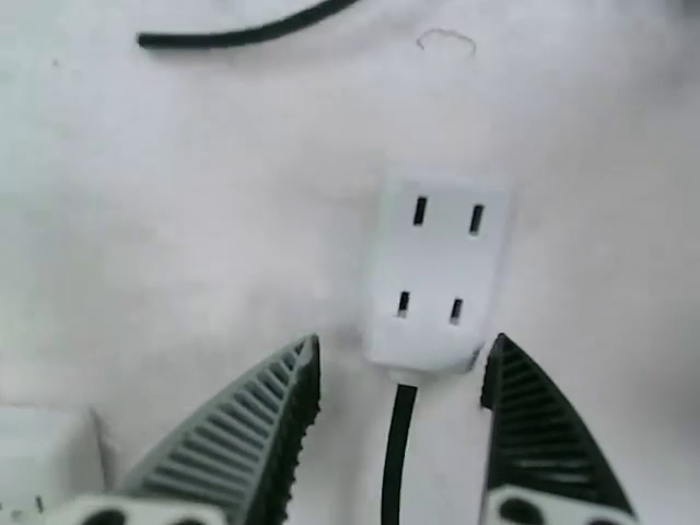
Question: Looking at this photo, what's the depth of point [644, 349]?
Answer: 13.6 centimeters

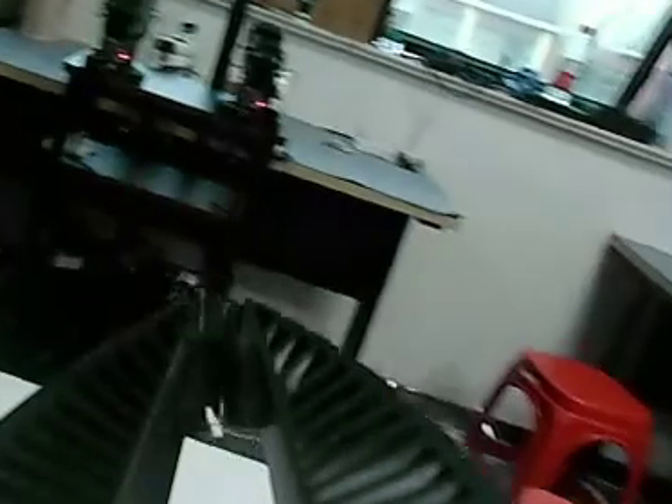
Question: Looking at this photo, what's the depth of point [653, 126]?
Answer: 210.6 centimeters

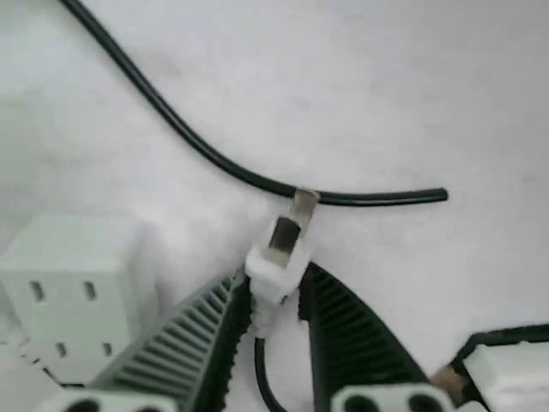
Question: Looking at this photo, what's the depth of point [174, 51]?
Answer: 9.1 centimeters

